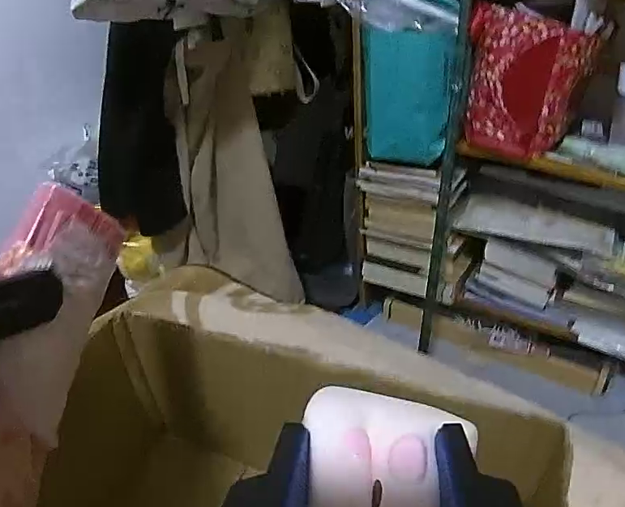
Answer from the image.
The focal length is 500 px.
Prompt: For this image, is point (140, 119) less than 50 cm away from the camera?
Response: Nope

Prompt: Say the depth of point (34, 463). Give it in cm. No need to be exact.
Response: 15

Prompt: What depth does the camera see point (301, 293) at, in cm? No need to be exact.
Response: 113

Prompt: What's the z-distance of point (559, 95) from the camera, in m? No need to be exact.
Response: 0.71

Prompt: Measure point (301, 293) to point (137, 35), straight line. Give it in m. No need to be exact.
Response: 0.66

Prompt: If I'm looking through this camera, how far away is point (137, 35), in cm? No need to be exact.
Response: 84

